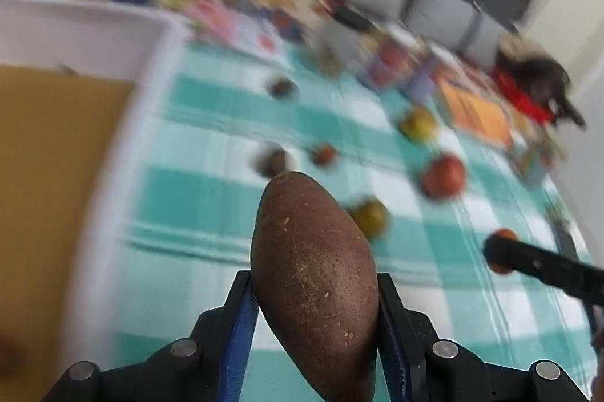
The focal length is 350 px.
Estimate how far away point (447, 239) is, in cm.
45.4
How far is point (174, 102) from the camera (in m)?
0.416
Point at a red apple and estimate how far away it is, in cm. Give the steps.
Location: (445, 177)
Endpoints: (430, 164), (459, 193)
Span in pixels = sqrt((459 - 430)^2 + (193 - 164)^2) = 41 px
True span: about 5.7 cm
Distance from the camera = focal length * true span / span in pixels = 350 * 5.7 / 41 = 48.7 cm
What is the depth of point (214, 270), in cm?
30.0
